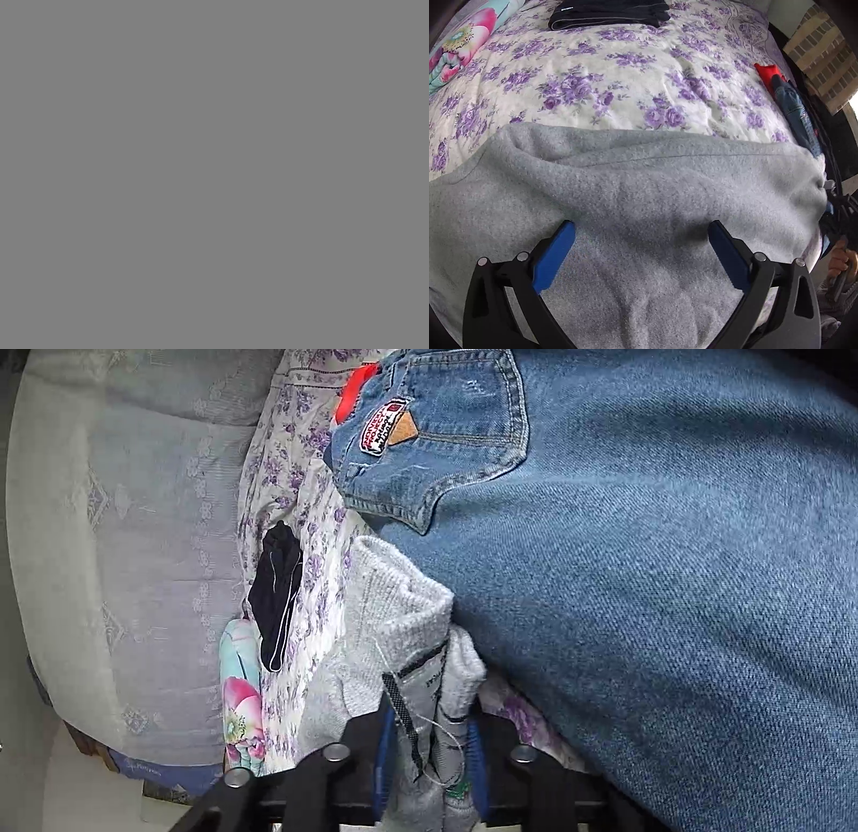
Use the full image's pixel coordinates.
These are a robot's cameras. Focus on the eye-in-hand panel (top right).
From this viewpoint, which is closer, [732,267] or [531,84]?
[732,267]

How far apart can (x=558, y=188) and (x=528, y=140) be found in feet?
0.167

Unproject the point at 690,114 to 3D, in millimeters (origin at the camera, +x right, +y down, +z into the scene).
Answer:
(57, -71, 174)

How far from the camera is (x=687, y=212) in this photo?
103 millimetres

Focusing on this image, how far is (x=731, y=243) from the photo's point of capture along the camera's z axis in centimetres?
7.8

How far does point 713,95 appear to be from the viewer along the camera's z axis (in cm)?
19.7

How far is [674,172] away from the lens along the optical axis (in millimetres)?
114

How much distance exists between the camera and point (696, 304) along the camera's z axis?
0.303 feet

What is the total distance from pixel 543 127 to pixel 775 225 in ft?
0.753

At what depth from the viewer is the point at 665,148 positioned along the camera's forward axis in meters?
0.117

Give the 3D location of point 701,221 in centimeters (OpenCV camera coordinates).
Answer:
(4.2, 3.1, 10.7)

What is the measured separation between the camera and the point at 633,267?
10.0 centimetres

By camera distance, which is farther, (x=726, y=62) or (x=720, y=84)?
(x=726, y=62)

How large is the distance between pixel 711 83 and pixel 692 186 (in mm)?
193

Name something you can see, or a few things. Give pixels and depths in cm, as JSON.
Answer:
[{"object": "floral bedspread", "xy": [632, 72], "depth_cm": 17.4}]

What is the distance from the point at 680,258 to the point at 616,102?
15.3 centimetres

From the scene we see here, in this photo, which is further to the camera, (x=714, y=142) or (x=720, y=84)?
(x=720, y=84)

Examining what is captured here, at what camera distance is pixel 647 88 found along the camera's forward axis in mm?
170
